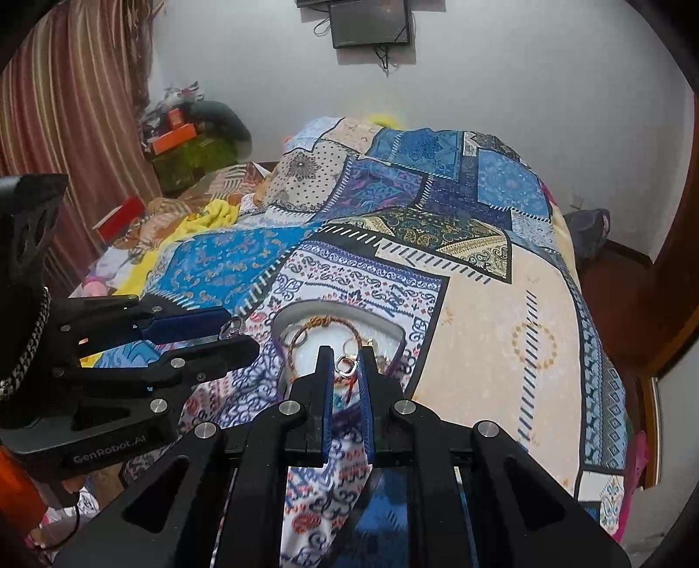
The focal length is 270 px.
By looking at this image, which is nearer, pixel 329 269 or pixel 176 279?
pixel 329 269

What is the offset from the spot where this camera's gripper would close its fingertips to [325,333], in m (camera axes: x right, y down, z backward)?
(-0.013, -0.002, -0.080)

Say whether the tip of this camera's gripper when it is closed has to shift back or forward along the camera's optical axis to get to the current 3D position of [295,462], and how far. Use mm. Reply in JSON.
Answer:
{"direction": "back", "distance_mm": 64}

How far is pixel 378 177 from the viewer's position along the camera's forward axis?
0.587 meters

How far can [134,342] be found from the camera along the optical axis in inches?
8.90

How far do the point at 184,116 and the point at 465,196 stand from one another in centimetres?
157.6

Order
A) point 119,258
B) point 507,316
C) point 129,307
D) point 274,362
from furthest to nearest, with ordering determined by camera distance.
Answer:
point 119,258 > point 507,316 > point 274,362 > point 129,307

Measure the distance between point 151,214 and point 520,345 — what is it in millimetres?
1211

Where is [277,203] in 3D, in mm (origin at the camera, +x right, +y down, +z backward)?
(-140, -191, -573)

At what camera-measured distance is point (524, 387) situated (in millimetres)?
180

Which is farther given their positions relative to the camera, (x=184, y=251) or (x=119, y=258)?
(x=119, y=258)

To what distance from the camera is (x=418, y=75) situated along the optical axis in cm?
100.5

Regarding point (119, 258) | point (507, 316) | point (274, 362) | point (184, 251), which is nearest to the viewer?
point (274, 362)

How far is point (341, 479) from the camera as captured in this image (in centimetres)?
13.8

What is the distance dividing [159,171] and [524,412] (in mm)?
2044

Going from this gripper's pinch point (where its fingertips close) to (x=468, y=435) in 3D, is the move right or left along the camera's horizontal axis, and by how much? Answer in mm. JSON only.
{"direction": "right", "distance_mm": 37}

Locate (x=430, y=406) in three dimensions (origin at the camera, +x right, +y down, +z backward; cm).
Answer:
(6.6, 8.6, -17.7)

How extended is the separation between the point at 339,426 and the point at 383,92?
4.953 feet

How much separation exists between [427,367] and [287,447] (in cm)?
16.2

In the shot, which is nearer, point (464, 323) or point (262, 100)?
point (464, 323)

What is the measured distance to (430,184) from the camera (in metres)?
0.580

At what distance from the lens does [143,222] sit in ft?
2.747

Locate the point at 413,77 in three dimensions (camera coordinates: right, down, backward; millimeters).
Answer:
(372, -1077, -1022)

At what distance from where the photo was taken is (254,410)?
7.15 inches

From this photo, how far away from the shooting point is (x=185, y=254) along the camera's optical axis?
0.350 meters

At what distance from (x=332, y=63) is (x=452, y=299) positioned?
1.495 metres

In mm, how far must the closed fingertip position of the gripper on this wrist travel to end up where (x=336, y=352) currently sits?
70
